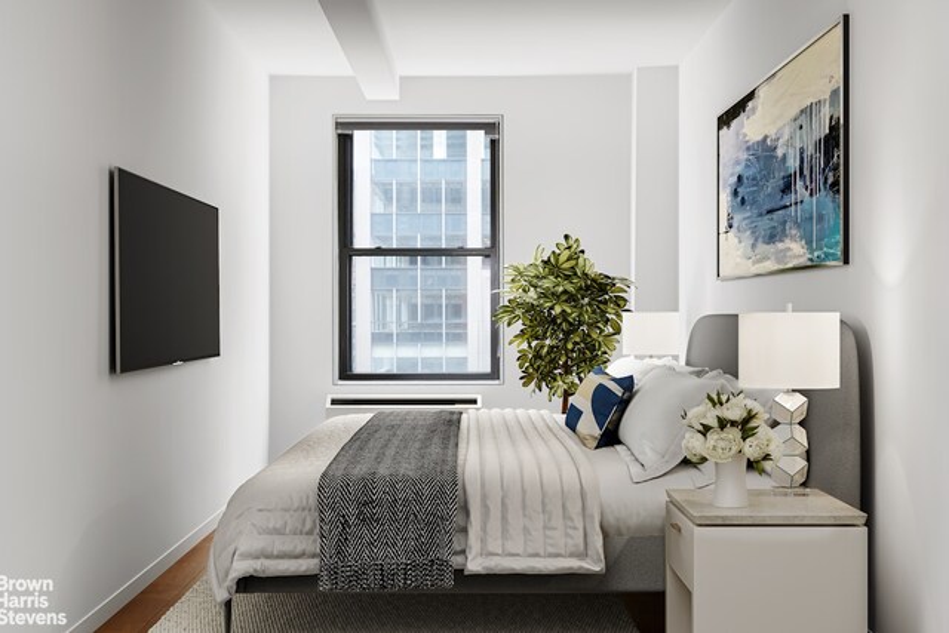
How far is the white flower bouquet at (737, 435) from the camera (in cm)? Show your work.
Edge pixels: (682, 441), (780, 441)
Actual size: about 30.6 cm
Apparent size = 780 - 682 = 98 px
Focal length: about 930 px
Depth = focal length * actual size / apparent size = 930 * 30.6 / 98 = 290.4 cm
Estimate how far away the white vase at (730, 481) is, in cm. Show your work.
Edge pixels: (736, 455), (738, 508)
Actual size: about 16.8 cm
Apparent size = sqrt((738 - 736)^2 + (508 - 455)^2) = 53 px
Depth = focal length * actual size / apparent size = 930 * 16.8 / 53 = 294.8 cm
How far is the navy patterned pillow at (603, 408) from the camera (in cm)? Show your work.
Edge pixels: (606, 371), (583, 445)
Actual size: about 32.9 cm
Apparent size = sqrt((606 - 583)^2 + (445 - 371)^2) = 77 px
Depth = focal length * actual size / apparent size = 930 * 32.9 / 77 = 397.4 cm
